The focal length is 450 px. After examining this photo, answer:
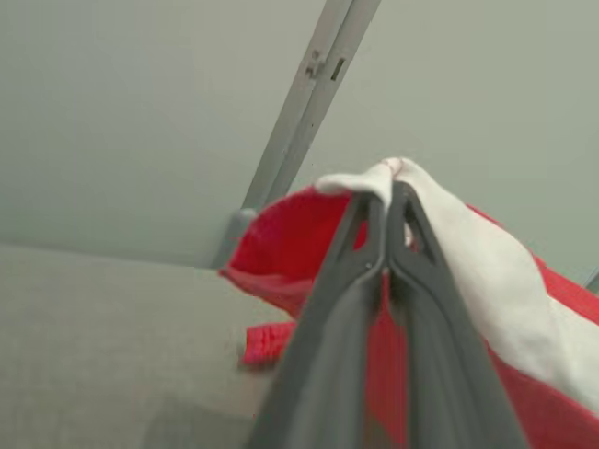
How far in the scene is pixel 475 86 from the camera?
0.62m

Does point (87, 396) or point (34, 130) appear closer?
point (87, 396)

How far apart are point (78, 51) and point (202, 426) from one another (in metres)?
0.40

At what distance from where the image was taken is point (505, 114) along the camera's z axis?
26.33 inches

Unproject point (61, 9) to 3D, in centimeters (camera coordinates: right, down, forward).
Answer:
(-23.5, -21.2, 45.4)

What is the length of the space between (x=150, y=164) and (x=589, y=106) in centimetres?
70.8

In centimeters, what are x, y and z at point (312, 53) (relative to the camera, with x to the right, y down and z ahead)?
(1.5, -21.0, 53.8)

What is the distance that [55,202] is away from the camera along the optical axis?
1.959 feet

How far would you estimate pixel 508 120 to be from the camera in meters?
0.68

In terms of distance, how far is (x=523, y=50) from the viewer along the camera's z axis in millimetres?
598

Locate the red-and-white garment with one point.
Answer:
(563, 333)

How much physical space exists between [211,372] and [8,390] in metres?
0.10

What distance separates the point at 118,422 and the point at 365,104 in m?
0.48

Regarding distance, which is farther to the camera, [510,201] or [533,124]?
[510,201]

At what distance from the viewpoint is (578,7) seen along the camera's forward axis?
0.57 meters

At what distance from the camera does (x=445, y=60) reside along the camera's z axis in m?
0.58

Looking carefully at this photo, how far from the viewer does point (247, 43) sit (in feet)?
1.67

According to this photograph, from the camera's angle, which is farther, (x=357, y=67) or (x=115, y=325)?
(x=357, y=67)
